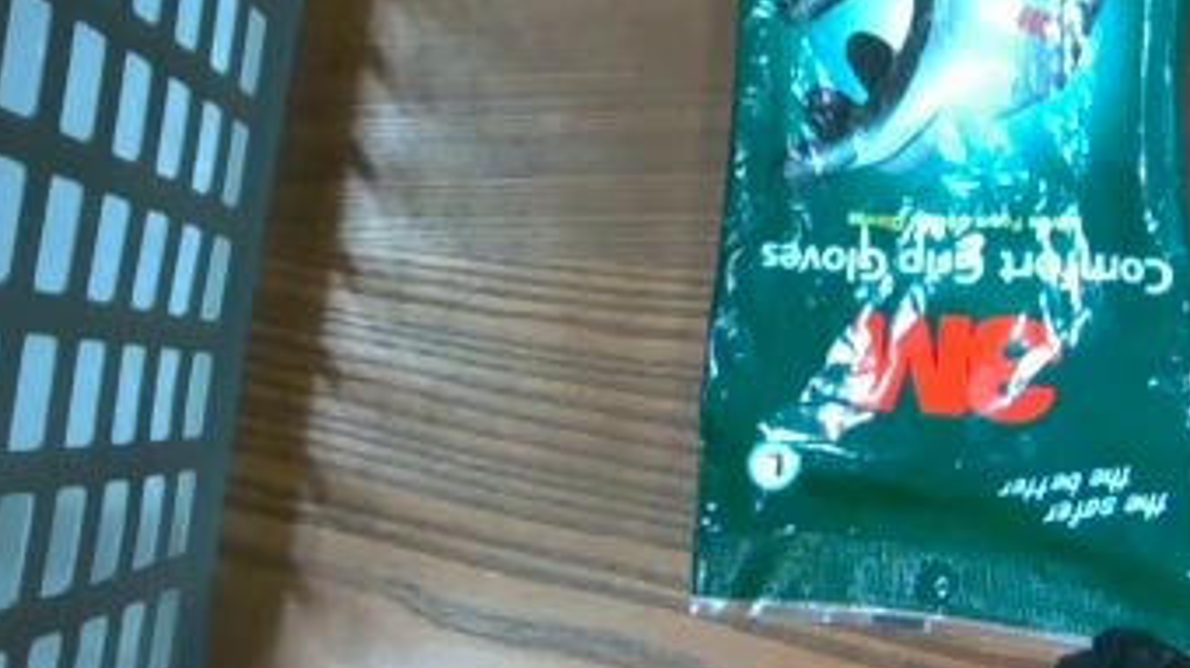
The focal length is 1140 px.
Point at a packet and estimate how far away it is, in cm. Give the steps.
Pixel: (957, 337)
Endpoints: (732, 150), (1180, 157)
Apparent size = √((1180 − 732)² + (157 − 150)²) = 448 px
True size ≈ 12.8 cm
Distance = focal length × true size ÷ apparent size = 1140 × 12.8 ÷ 448 = 32.6 cm
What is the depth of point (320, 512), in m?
0.393
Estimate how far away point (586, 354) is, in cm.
37.6
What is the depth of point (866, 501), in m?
0.335
